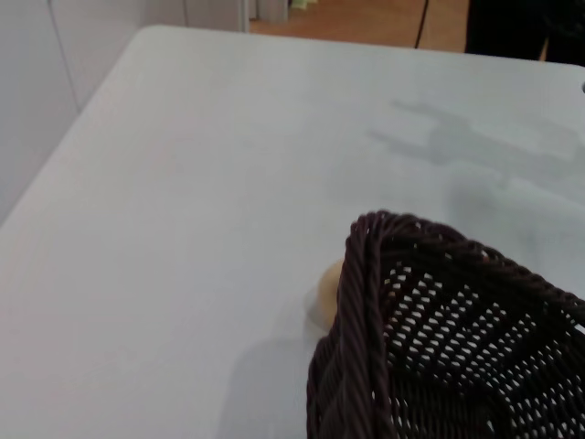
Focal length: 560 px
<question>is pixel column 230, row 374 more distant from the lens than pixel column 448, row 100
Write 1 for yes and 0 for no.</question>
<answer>0</answer>
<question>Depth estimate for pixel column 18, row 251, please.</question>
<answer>Estimated at 0.499 meters.</answer>
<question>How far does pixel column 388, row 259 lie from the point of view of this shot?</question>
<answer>Its depth is about 0.354 meters.</answer>
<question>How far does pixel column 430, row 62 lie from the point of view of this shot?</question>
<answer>0.751 meters.</answer>
